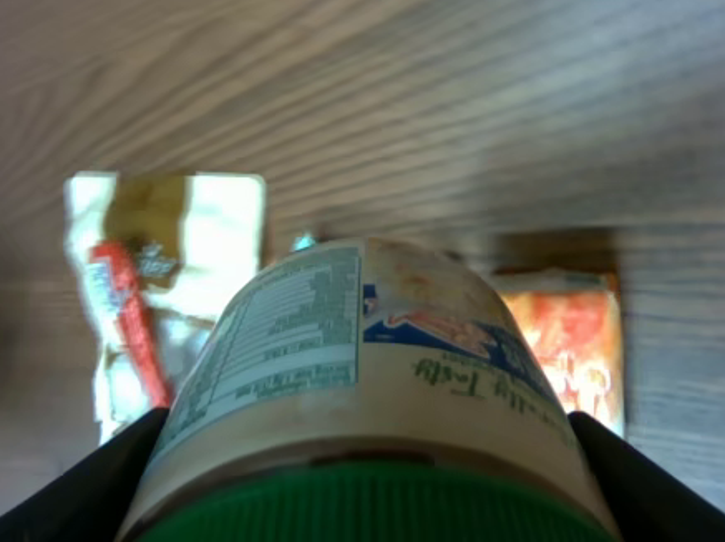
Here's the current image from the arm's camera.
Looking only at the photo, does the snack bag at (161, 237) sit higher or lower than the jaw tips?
Higher.
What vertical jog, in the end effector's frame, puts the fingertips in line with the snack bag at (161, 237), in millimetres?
49 millimetres down.
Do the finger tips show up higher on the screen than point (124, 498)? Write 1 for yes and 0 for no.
1.
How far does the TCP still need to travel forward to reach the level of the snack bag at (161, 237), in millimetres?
Approximately 195 millimetres.
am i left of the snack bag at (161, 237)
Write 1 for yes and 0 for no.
0
